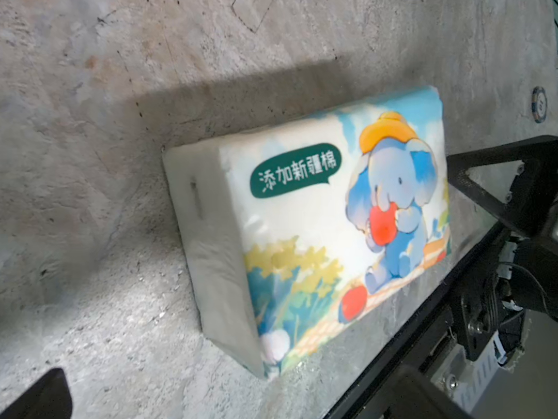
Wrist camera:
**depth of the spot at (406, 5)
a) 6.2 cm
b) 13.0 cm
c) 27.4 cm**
c)

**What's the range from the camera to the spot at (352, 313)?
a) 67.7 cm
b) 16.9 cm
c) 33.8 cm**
b)

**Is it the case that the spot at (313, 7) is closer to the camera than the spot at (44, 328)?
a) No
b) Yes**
a)

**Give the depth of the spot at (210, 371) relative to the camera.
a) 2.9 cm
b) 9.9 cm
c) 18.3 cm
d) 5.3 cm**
c)

